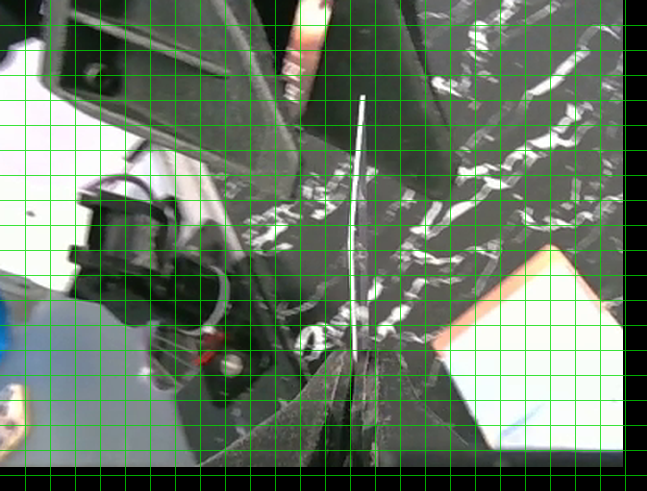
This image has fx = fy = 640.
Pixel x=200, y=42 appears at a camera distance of 17.2 cm.
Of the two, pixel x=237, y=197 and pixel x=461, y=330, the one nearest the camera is pixel x=461, y=330.
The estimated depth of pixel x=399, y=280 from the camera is 46.6 cm.
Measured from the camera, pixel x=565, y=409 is 33.4 cm away.
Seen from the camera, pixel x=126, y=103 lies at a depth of 19.2 cm.
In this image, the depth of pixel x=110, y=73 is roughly 19.2 cm.
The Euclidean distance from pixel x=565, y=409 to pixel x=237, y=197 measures 40.2 cm.
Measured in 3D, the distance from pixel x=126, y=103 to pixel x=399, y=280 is 30.7 cm.
